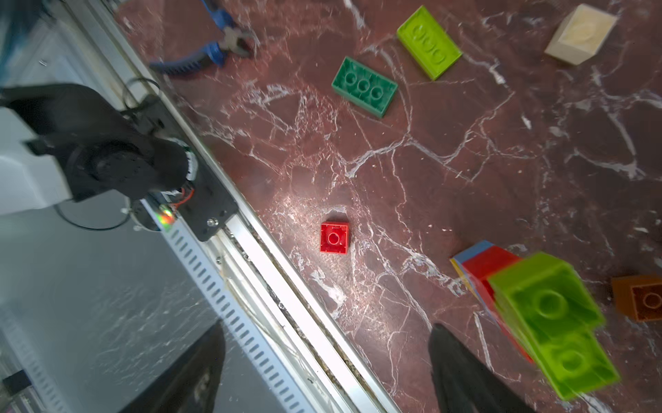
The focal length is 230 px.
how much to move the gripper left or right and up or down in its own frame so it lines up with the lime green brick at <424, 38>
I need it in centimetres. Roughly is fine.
right 10 cm / up 12 cm
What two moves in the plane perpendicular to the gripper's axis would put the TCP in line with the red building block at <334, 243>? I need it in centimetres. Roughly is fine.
right 1 cm / down 7 cm
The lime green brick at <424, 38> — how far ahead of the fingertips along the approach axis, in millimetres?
roughly 228 mm
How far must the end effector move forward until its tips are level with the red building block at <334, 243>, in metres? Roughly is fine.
roughly 0.16 m
